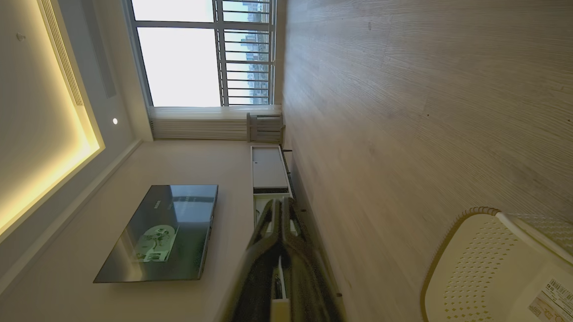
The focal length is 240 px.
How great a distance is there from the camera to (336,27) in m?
1.41

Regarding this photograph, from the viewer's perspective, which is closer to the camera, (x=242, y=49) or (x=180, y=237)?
(x=180, y=237)

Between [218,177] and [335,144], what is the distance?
1.96 meters

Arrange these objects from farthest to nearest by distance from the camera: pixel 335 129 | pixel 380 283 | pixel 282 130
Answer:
pixel 282 130 > pixel 335 129 > pixel 380 283

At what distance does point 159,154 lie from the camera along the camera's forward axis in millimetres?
3672

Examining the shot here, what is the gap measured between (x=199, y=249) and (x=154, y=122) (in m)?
3.01

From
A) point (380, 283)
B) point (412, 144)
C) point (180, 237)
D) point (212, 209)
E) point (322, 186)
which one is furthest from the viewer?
point (212, 209)

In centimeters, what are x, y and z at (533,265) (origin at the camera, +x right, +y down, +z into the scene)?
(42.4, 17.9, 40.9)

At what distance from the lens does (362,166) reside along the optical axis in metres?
1.13

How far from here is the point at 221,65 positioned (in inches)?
162.61

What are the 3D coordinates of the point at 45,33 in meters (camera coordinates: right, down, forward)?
(-2.872, -1.527, 2.729)

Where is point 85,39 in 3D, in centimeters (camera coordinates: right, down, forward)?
(-282.5, -171.1, 330.2)

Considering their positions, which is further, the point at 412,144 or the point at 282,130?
the point at 282,130

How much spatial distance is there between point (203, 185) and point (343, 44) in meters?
2.09

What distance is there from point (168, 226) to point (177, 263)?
1.520 feet

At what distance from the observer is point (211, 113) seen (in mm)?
4065

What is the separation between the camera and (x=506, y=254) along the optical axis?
1.402 feet

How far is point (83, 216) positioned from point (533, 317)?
3287 millimetres

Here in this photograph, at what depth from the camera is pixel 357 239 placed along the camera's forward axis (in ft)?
3.94

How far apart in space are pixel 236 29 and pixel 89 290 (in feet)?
12.58

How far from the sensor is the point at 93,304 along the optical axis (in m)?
1.60

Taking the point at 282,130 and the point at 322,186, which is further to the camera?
the point at 282,130

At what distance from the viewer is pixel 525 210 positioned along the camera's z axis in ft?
1.45
